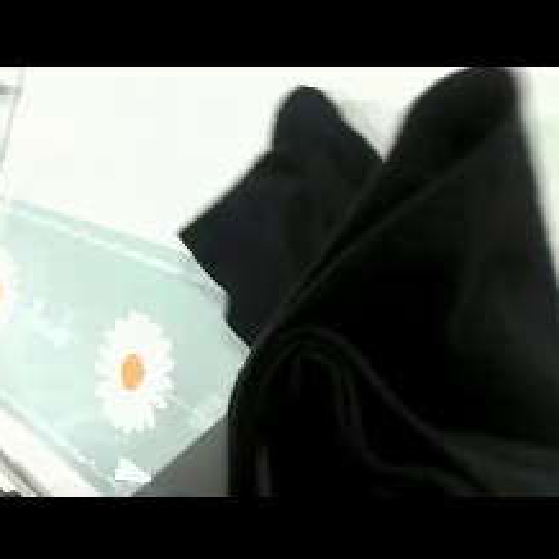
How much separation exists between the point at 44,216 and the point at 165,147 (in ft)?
0.737

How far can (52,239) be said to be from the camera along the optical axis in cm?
72.2

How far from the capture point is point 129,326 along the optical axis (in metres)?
0.613

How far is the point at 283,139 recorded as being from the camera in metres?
0.516

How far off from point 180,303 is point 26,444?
30.7 cm

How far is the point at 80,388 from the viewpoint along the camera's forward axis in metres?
0.648

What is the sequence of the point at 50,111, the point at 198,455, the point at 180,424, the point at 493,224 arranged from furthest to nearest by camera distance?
the point at 50,111 > the point at 180,424 > the point at 493,224 > the point at 198,455

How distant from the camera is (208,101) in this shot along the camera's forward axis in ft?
1.923

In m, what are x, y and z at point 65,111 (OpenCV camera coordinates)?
(-0.270, -0.212, 0.740)

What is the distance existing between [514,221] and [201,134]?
32.0cm

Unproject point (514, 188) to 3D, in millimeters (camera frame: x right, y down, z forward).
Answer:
(150, -58, 392)

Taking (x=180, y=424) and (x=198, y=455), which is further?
(x=180, y=424)

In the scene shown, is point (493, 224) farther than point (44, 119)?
No

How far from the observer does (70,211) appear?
2.317ft

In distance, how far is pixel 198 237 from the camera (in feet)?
1.815

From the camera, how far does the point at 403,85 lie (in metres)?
0.461

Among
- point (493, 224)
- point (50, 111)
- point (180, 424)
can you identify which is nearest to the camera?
point (493, 224)

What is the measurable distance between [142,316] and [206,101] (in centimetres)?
22.6

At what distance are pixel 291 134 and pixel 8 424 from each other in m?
0.518

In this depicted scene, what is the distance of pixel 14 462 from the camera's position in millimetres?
707

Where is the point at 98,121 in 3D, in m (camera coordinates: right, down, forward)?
(-0.214, -0.186, 0.695)

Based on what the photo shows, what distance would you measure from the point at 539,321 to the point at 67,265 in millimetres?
526
